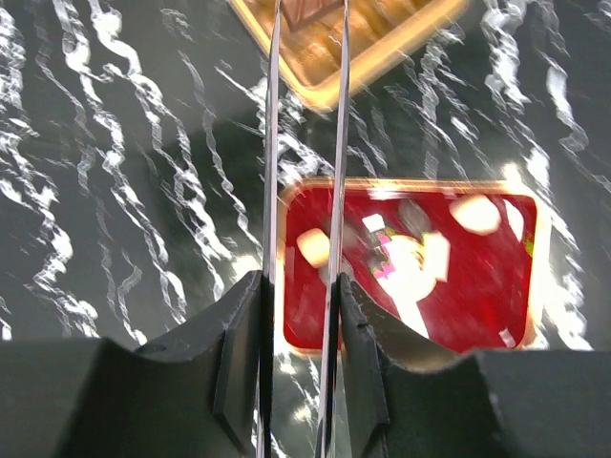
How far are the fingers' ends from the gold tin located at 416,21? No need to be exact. The gold tin located at 416,21 is located 25 centimetres from the end effector's fingertips.
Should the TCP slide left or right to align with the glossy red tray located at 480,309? In this image, the glossy red tray sits on the gripper's right.
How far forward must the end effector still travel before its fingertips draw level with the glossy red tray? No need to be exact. The forward offset of the glossy red tray from the gripper's fingertips along the gripper's pointing direction is 10 centimetres.
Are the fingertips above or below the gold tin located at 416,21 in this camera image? The fingertips appear below the gold tin located at 416,21 in the camera image.
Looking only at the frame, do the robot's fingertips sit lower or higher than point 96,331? The robot's fingertips are higher in the frame.
